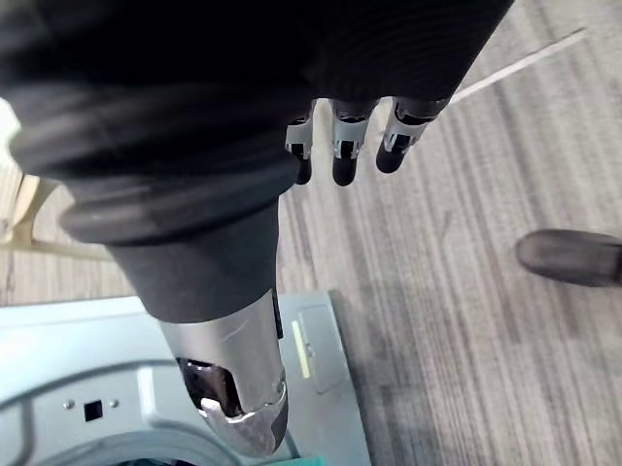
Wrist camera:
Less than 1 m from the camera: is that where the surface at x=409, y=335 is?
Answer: Yes
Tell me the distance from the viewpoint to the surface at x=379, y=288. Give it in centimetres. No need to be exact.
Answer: About 54 cm.
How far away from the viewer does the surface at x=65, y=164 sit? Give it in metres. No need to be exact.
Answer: Somewhere near 0.05 m.
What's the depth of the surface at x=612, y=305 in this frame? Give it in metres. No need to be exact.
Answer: Roughly 0.36 m from the viewpoint.
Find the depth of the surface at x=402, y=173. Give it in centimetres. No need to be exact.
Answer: Looks like 52 cm.
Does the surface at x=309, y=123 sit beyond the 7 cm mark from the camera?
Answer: Yes
